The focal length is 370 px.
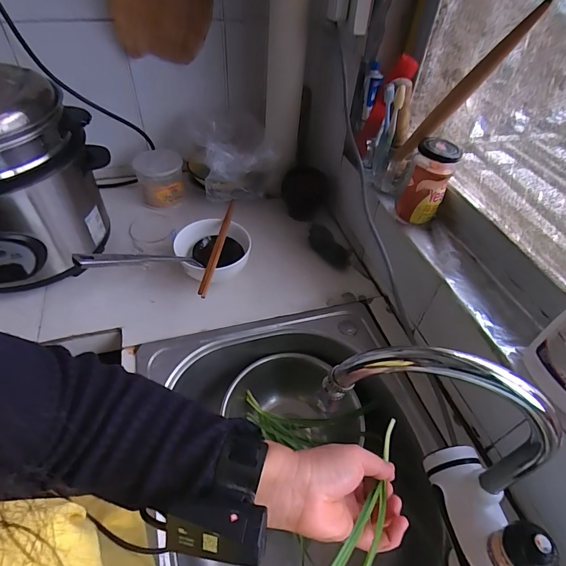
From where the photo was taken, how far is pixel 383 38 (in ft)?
2.149

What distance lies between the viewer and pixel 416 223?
633mm

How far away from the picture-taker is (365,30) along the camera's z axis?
25.15 inches

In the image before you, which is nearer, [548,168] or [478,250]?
[548,168]

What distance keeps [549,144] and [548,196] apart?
6.1cm

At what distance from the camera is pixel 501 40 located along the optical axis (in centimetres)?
48.7

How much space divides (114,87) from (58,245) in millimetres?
371

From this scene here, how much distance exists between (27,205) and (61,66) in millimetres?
413

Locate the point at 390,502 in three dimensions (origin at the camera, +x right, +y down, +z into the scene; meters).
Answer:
(0.098, 0.200, 0.341)

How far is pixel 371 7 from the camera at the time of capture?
62.0cm

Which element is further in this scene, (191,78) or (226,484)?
(191,78)

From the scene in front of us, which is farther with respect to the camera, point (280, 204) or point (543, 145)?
point (280, 204)

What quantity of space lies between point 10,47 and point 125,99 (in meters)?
0.201

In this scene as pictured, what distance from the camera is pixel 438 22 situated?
1.934ft

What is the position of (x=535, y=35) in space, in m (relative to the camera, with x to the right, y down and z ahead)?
(0.299, -0.294, 0.444)

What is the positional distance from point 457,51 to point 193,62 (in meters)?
0.516

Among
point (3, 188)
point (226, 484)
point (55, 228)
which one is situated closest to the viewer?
point (226, 484)

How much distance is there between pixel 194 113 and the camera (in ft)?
2.668

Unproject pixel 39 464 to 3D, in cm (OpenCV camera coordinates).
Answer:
(-17.4, 12.9, 26.7)

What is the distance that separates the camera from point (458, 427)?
0.550 meters

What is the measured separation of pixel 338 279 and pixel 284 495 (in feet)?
1.581

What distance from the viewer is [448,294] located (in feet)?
1.798

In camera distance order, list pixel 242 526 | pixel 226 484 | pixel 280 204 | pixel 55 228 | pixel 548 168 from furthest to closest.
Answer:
pixel 280 204 > pixel 55 228 > pixel 548 168 > pixel 226 484 > pixel 242 526
